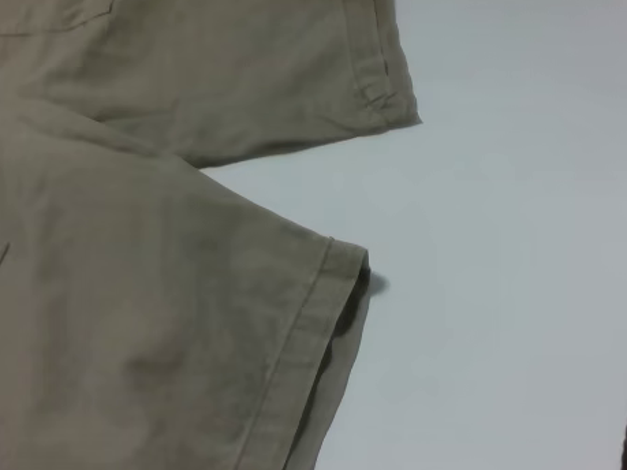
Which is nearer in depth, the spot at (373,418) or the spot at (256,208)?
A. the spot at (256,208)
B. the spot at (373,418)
B
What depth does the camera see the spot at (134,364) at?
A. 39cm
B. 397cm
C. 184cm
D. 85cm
A
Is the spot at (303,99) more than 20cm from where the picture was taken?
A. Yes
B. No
A
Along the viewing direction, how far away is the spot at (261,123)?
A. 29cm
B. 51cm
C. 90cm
B
